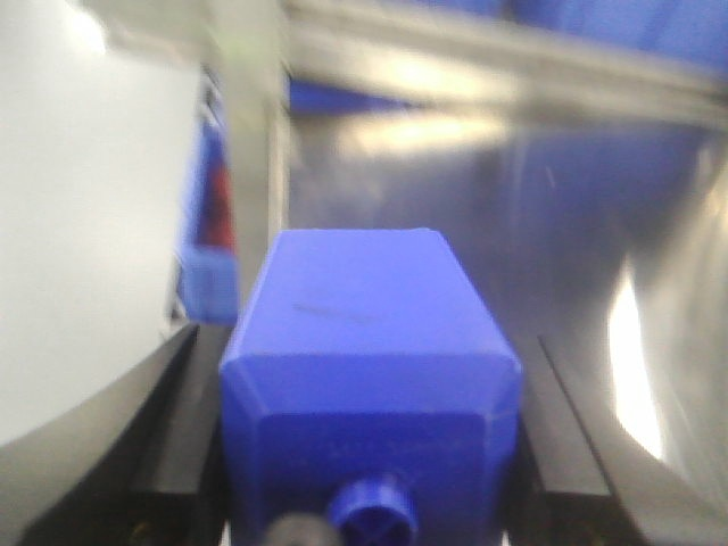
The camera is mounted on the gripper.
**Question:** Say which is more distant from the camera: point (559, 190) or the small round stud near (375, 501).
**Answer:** Point (559, 190)

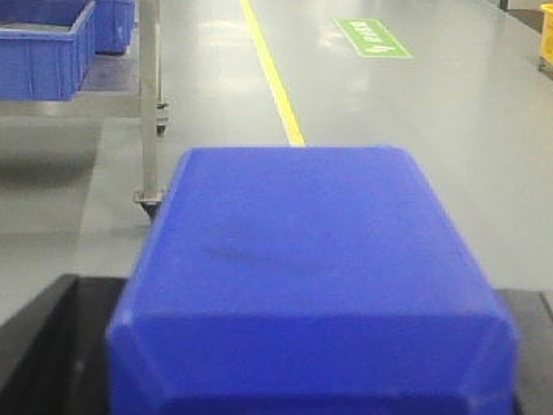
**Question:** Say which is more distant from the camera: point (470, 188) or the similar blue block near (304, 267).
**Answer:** Point (470, 188)

